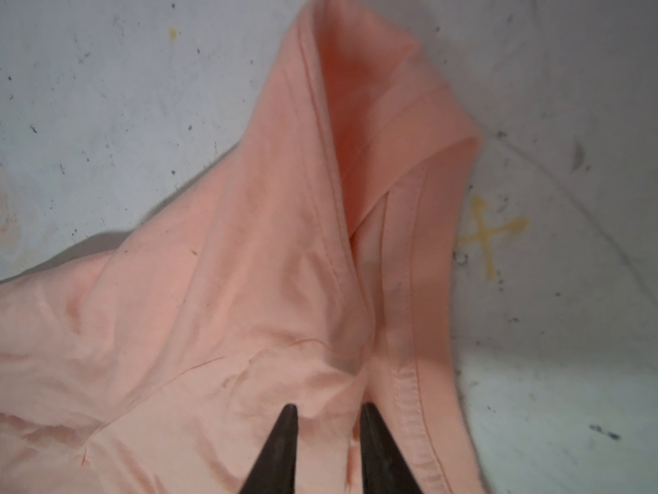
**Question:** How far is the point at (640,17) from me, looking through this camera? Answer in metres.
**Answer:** About 0.074 m

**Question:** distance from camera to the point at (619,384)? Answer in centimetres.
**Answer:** About 8.7 cm

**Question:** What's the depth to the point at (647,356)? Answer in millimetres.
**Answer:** About 84 mm

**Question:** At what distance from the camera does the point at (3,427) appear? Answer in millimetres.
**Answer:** About 249 mm

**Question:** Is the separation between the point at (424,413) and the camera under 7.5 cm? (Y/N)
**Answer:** N

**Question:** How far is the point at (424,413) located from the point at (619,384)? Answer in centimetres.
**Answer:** About 6.3 cm

